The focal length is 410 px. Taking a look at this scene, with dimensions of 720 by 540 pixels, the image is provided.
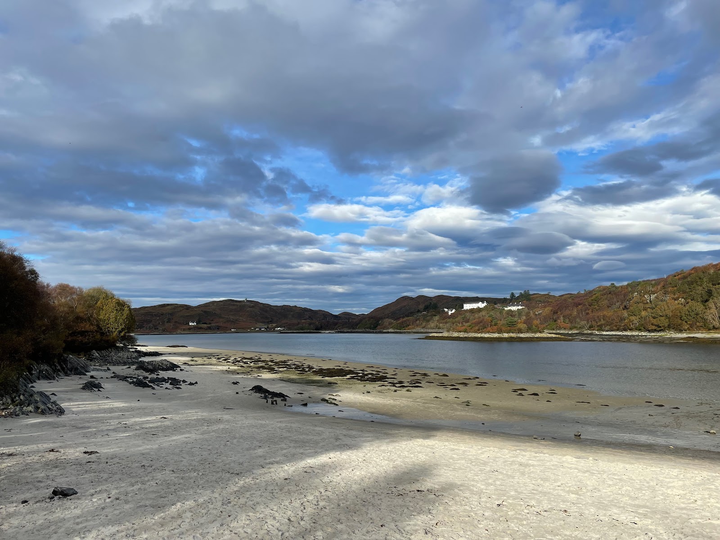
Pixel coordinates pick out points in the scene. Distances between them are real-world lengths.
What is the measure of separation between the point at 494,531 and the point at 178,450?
24.1 feet

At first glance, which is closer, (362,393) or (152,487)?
(152,487)

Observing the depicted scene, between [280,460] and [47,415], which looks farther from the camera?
[47,415]

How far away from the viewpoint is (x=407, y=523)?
21.6ft

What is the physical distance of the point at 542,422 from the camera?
18.5 metres

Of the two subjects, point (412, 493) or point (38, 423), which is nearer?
point (412, 493)

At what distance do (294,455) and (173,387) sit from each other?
1750cm

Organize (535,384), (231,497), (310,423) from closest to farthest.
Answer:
(231,497) → (310,423) → (535,384)

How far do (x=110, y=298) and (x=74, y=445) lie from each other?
58500 mm

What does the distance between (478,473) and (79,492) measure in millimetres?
7781

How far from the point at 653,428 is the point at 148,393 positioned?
23.6 m

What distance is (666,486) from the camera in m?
8.78

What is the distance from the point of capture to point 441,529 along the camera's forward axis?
6.42m

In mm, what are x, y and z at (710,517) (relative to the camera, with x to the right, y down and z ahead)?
(6115, 4311, 7234)

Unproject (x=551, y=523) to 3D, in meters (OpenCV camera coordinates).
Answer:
(3.16, 4.19, 6.87)

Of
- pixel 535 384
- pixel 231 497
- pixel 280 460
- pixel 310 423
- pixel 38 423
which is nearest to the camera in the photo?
pixel 231 497

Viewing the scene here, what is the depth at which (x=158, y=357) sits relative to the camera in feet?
190

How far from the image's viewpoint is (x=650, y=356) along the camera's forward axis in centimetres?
5797

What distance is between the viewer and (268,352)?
7856 cm

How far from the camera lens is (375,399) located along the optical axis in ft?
80.2

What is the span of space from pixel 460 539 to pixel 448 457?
4.86m

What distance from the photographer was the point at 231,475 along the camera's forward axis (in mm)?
8281

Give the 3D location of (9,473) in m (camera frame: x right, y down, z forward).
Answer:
(-6.29, 3.65, 7.45)
